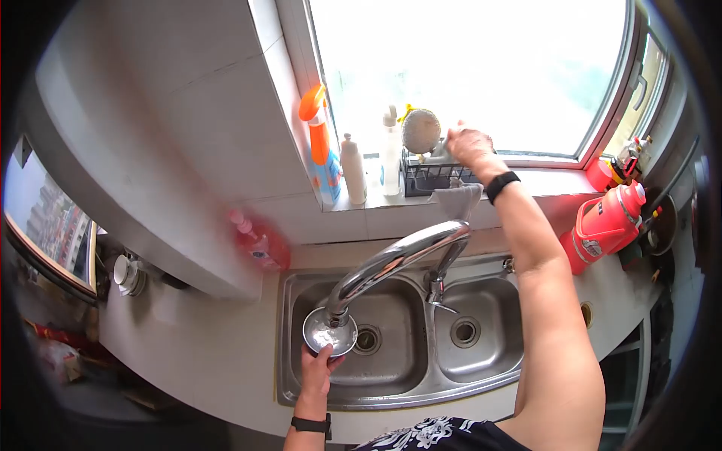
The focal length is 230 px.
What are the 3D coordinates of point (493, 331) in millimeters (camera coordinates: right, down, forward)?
(474, 405, 638)

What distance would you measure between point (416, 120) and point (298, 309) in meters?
0.58

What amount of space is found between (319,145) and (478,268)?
0.58 metres

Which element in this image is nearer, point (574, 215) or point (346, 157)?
point (346, 157)

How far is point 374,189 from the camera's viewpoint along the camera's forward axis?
1.893ft

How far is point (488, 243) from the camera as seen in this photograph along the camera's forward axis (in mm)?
633

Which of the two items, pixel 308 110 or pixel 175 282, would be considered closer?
pixel 308 110

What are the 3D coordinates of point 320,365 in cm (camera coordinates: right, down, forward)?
(-7.4, 28.8, 37.7)

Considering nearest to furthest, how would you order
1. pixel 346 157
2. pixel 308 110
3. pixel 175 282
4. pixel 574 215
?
1. pixel 308 110
2. pixel 346 157
3. pixel 574 215
4. pixel 175 282

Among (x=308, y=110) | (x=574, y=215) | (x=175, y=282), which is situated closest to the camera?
(x=308, y=110)

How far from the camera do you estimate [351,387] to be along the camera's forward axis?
0.56m

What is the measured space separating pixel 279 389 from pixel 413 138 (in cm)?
72.7

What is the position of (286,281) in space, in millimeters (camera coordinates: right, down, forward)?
(-211, 192, 636)

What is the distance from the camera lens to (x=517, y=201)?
0.890 feet

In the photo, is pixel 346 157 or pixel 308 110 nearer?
pixel 308 110

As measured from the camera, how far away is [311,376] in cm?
35.7

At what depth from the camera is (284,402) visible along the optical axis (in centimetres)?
44.0

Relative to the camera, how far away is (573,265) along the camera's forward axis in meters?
0.56

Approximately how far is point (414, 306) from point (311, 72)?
702 millimetres

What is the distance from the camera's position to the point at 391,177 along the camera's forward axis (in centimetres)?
48.9

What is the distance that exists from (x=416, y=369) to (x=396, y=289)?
0.29 metres

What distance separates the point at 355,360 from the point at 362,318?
0.510 ft

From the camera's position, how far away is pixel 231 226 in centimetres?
51.3
